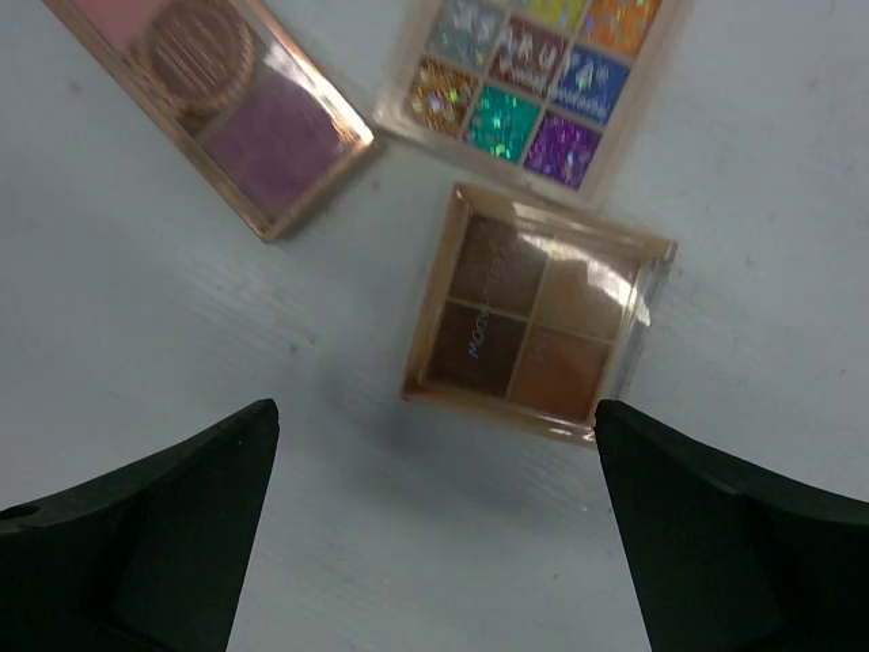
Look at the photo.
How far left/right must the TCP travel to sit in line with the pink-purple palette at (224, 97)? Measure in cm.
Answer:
left 6.0 centimetres
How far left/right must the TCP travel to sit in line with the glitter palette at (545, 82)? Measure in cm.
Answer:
right 3.2 centimetres
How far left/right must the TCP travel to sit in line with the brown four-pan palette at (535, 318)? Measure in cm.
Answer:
right 3.1 centimetres
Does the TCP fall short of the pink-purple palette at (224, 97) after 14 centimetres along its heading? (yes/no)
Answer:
no
